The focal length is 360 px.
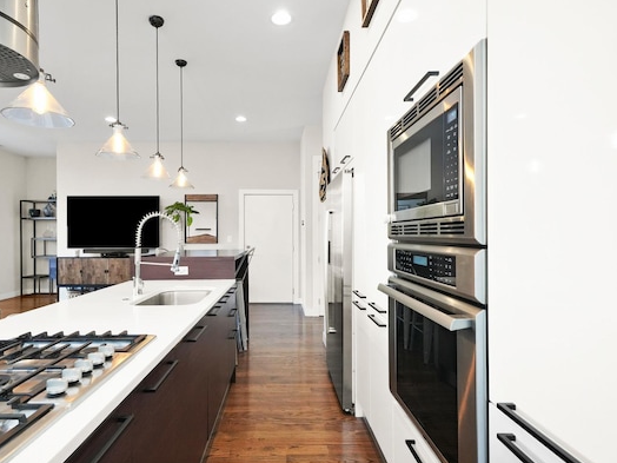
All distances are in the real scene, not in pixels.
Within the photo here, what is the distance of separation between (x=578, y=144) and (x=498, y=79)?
0.30 metres

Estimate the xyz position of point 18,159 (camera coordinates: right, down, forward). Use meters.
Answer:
(-5.88, -1.46, 6.95)

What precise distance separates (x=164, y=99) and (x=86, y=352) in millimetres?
4019

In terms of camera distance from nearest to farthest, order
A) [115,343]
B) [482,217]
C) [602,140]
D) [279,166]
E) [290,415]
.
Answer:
[602,140] → [482,217] → [115,343] → [290,415] → [279,166]

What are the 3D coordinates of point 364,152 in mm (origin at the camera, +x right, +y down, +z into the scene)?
(311, -446, 2098)

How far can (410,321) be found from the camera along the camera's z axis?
1.32 m

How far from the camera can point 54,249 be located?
7.18 m

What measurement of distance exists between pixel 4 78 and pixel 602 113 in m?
1.29

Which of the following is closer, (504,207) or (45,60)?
(504,207)

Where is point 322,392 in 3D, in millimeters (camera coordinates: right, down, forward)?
(97, 1234, 2771)

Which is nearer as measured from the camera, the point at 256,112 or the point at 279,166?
the point at 256,112

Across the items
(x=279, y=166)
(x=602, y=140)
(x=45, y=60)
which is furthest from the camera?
(x=279, y=166)

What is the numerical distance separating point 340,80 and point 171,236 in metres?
4.52

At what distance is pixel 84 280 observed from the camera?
5570 millimetres

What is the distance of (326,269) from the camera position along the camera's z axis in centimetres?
311

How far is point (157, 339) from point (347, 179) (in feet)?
5.07

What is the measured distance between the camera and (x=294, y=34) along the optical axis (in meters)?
3.03

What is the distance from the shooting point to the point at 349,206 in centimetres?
233

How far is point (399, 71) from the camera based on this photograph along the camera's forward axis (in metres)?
1.49

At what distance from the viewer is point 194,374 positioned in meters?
1.54

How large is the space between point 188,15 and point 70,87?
2.15 meters

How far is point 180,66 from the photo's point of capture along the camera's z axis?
11.4ft

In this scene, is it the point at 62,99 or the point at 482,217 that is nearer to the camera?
the point at 482,217
